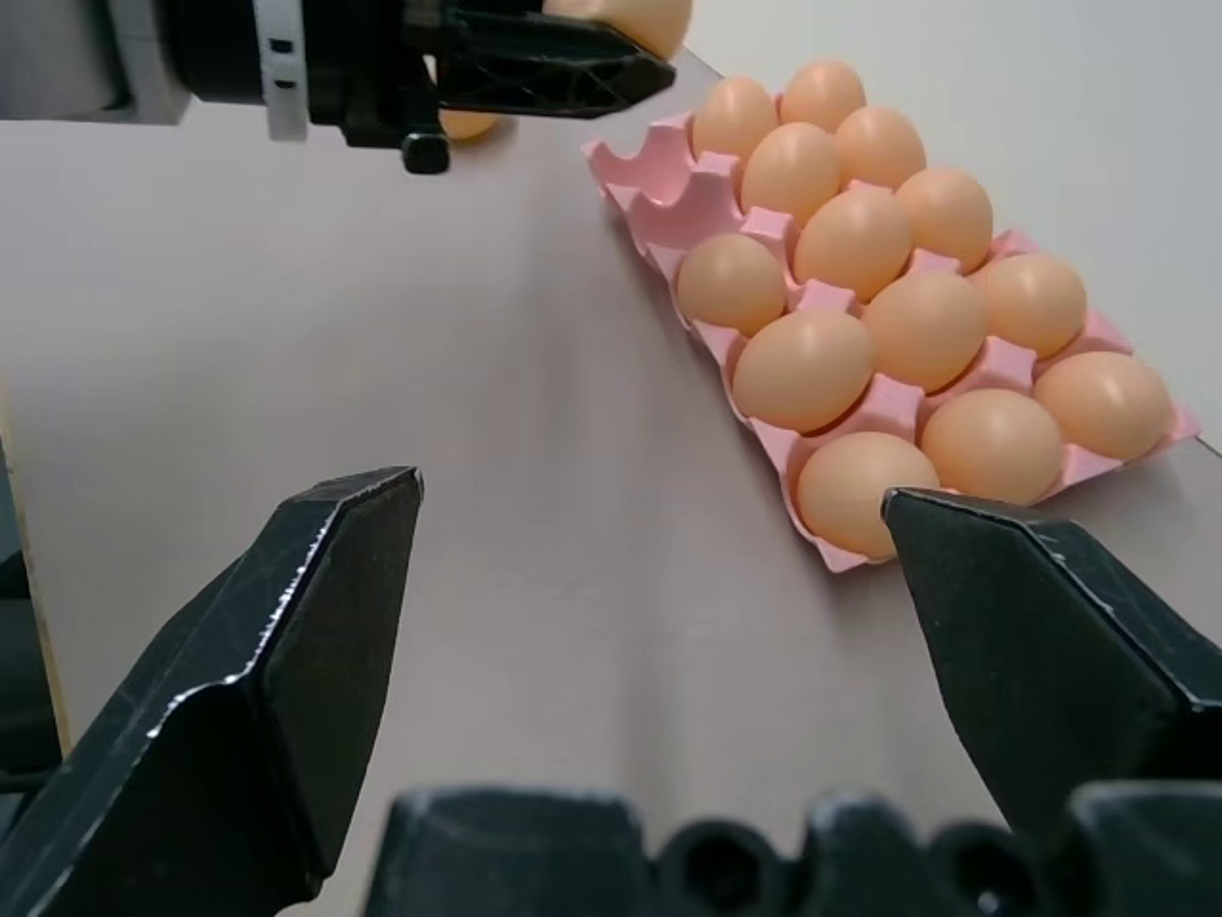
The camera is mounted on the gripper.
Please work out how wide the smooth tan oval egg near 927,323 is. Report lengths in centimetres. about 3.8 centimetres
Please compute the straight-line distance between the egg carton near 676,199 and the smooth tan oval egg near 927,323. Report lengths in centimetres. about 12.5 centimetres
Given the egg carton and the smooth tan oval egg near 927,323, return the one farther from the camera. the egg carton
